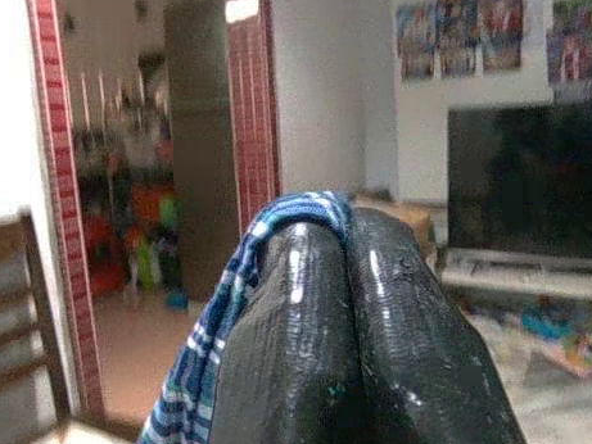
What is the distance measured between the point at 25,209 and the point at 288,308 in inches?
48.04

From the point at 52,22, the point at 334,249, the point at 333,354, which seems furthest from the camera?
the point at 52,22

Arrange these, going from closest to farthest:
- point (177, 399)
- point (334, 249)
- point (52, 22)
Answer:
point (334, 249) < point (177, 399) < point (52, 22)

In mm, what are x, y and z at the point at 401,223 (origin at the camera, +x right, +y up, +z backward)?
(19, 0, -92)

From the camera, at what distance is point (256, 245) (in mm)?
94

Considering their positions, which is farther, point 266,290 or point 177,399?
point 177,399

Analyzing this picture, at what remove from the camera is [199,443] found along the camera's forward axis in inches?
4.06

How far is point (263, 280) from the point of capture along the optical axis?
0.075 meters

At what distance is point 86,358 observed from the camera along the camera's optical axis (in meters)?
1.270

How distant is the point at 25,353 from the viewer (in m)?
1.141

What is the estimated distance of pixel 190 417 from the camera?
0.339 feet

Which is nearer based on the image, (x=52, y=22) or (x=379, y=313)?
(x=379, y=313)

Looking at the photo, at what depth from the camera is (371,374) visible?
0.204 ft

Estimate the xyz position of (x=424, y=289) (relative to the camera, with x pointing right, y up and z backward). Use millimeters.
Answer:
(17, -9, -68)

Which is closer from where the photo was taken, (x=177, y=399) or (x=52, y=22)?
(x=177, y=399)

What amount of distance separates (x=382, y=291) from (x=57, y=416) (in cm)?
122.5

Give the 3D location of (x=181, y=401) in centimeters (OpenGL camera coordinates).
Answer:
(-2.3, -3.5, -10.4)

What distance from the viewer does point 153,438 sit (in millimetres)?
110

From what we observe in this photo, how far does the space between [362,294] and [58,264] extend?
1269 millimetres

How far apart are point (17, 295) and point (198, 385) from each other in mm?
1137

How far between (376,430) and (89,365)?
1359 mm

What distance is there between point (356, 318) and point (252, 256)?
32mm

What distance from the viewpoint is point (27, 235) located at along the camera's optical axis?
110.7 cm
